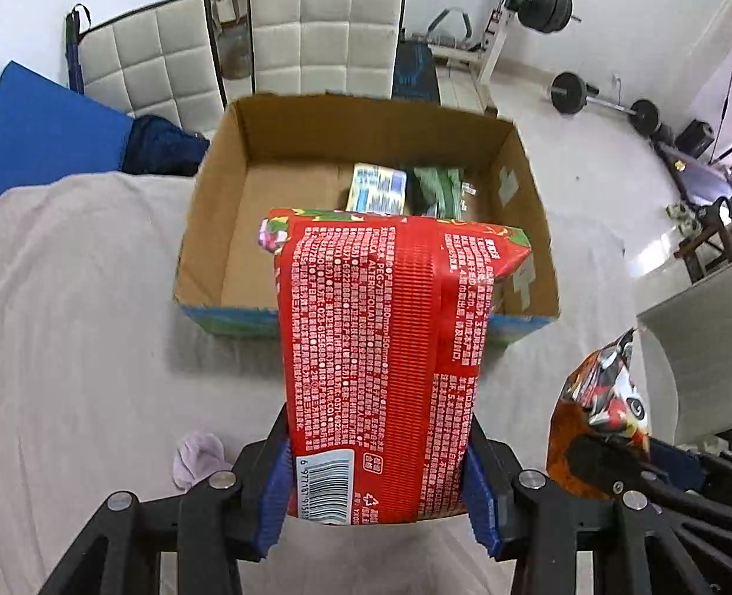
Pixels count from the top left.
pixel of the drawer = no drawer in view
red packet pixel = (x=384, y=350)
